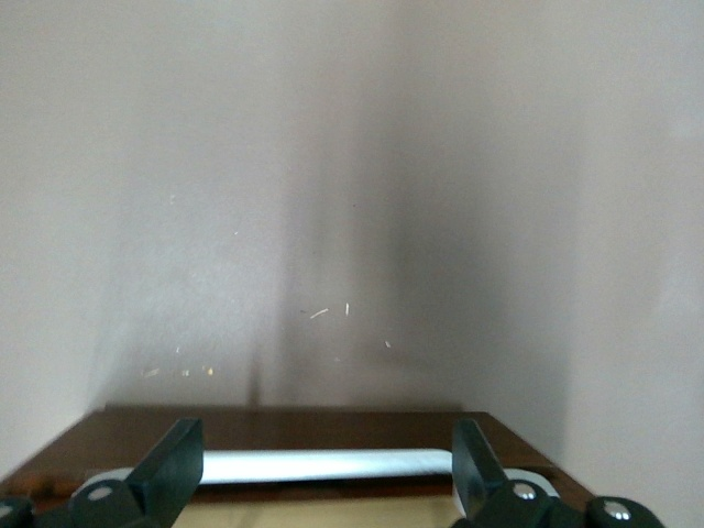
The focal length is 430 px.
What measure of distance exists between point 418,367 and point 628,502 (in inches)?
11.31

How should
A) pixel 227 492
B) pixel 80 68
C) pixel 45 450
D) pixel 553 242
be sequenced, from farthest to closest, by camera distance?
pixel 553 242 > pixel 80 68 > pixel 45 450 > pixel 227 492

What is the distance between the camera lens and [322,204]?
0.36 metres

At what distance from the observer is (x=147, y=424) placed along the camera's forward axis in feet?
1.01

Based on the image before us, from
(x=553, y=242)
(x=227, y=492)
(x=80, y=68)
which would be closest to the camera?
(x=227, y=492)

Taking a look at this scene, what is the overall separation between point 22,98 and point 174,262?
0.540 feet

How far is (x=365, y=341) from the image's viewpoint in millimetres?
372

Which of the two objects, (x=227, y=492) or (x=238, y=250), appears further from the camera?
(x=238, y=250)

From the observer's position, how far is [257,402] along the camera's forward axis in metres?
0.36

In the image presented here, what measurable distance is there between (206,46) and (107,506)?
34.3 cm

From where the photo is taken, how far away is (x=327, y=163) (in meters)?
0.36

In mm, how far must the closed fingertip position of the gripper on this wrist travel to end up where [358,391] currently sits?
213

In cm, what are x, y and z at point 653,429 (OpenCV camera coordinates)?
(29.7, 16.0, 42.0)

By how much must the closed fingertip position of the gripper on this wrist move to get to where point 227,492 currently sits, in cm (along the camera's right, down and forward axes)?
(-5.7, 5.5, 5.8)

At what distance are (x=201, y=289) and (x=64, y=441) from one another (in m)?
0.14

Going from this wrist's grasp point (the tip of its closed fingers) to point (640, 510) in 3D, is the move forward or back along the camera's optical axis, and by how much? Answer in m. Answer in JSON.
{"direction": "back", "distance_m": 0.070}

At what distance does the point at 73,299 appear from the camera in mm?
331

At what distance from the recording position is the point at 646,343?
417 millimetres

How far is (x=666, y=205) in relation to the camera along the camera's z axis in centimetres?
41.6

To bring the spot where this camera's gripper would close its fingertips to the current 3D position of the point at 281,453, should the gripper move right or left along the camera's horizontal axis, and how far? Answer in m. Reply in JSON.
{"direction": "left", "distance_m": 0.031}

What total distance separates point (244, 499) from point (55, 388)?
0.21 metres

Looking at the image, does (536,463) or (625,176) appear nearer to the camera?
(536,463)

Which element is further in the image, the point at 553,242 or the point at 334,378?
the point at 553,242

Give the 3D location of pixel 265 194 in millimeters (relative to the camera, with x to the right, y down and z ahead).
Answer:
(-74, -62, 354)

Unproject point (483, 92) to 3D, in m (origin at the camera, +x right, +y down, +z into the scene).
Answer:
(0.116, -0.159, 0.383)

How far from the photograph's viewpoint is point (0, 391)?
32.5 centimetres

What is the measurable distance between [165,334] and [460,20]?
14.63 inches
